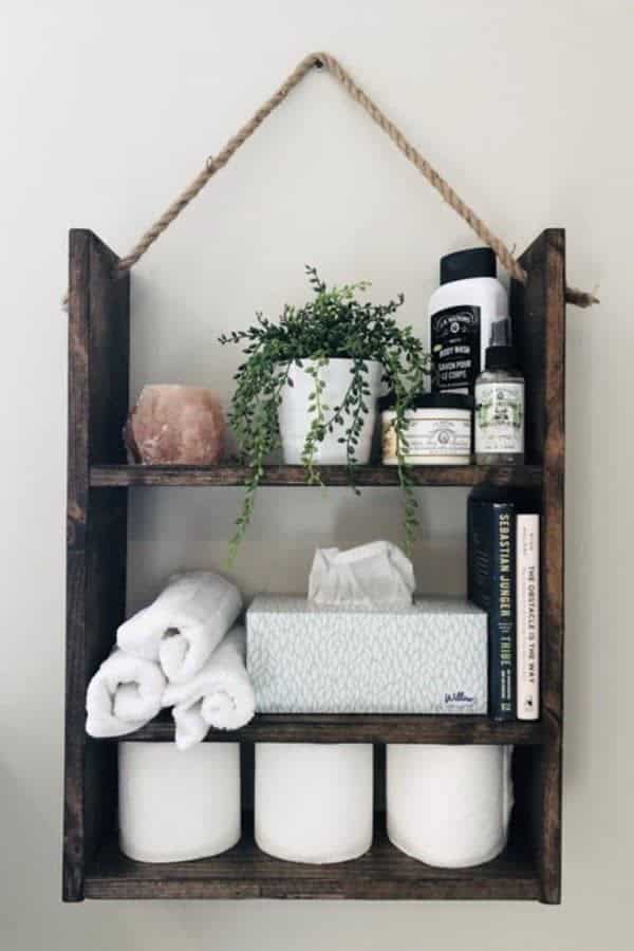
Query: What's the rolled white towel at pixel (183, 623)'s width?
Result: 7.2 centimeters
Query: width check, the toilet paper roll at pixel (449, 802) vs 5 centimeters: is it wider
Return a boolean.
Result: true
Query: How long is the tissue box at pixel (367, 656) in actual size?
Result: 22.0 centimeters
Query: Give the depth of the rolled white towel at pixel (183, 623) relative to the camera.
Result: 113.3 centimeters
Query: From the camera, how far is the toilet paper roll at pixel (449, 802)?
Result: 118.5 centimeters
